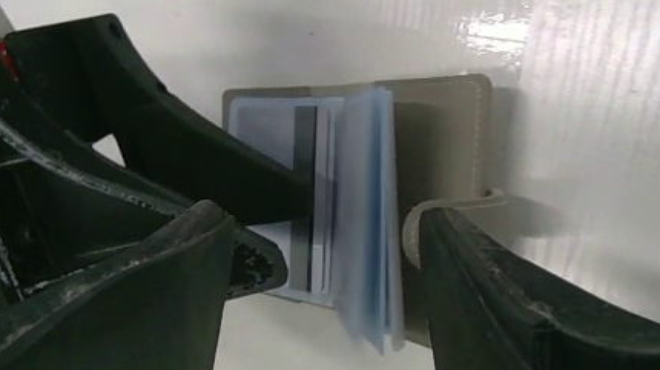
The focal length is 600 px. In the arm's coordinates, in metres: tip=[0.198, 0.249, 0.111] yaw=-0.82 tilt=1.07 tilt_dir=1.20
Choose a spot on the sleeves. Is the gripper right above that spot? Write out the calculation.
Sleeves: pixel (369, 206)
Spot straight below the gripper: (485, 201)
Gap right in the picture ≈ -0.028 m
Gap up in the picture ≈ -0.002 m
Picture right, in the arm's axes = (cos(yaw), sin(yaw)) = (cos(-0.82), sin(-0.82)) = (0.682, -0.731)
Picture up, in the arm's axes = (-sin(yaw), cos(yaw)) = (0.731, 0.682)
Move = gap right · picture right + gap up · picture up = -0.028 · (0.682, -0.731) + (-0.002) · (0.731, 0.682) = (-0.021, 0.019) m
Goal = tip + move = (0.198, 0.249) + (-0.021, 0.019) = (0.177, 0.268) m
Length of the move = √((-0.021)² + 0.019²) = 0.028 m
Lined up (within 0.02 m)? 0.028 ≥ 0.02, so no
